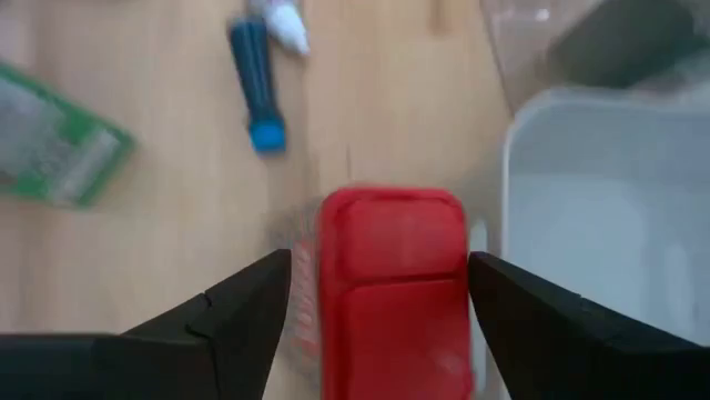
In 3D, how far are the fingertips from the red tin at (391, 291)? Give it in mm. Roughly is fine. 17 mm from the fingertips.
